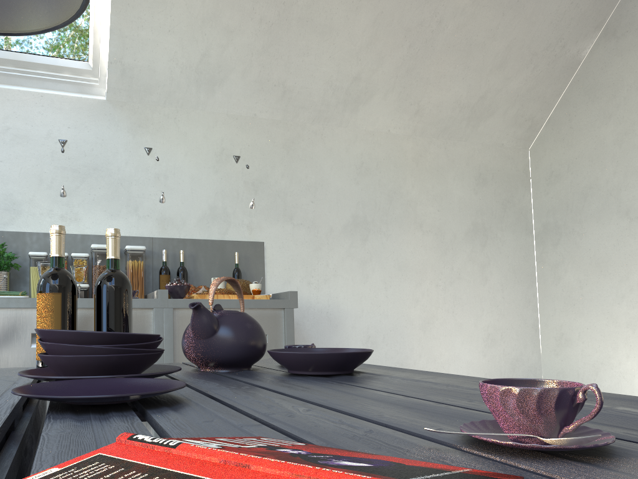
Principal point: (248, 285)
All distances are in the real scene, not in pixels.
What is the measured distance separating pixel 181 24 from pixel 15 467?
3.24m

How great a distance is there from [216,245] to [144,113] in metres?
0.98

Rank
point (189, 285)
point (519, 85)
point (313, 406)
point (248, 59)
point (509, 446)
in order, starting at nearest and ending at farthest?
1. point (509, 446)
2. point (313, 406)
3. point (189, 285)
4. point (248, 59)
5. point (519, 85)

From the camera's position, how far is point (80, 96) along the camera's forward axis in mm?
3460

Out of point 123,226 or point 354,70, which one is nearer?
point 123,226

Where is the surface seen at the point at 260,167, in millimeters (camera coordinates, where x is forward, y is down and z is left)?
(3816, -830, -72)

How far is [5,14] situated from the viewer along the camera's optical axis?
45.2 inches

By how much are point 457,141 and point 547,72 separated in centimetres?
79

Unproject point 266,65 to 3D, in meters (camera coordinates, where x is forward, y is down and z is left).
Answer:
(3.60, -1.45, -0.11)

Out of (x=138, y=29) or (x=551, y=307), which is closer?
(x=138, y=29)

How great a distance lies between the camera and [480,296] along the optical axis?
4332 millimetres

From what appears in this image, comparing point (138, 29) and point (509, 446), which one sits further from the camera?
point (138, 29)

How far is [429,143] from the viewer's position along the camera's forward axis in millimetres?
4288

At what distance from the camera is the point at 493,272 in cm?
439

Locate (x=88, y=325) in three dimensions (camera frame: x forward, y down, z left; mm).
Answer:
(2850, 208, 854)

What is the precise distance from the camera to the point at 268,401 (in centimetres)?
76

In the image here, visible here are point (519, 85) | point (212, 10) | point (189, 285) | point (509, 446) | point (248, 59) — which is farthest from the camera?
point (519, 85)

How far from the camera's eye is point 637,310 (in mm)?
3726

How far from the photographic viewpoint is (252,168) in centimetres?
379

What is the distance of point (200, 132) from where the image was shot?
370cm

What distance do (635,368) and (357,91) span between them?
8.84 ft

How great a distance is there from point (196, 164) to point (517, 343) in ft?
9.57

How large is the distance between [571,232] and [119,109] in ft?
11.4
